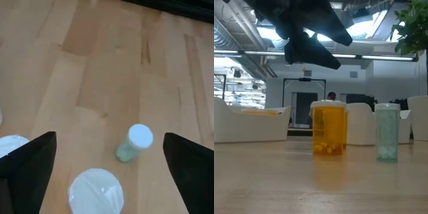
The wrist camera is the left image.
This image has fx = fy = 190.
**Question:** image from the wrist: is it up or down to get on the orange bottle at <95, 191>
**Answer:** Down

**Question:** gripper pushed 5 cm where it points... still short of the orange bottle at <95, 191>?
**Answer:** Nope

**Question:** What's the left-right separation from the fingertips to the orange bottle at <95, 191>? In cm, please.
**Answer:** Left: 0.8 cm

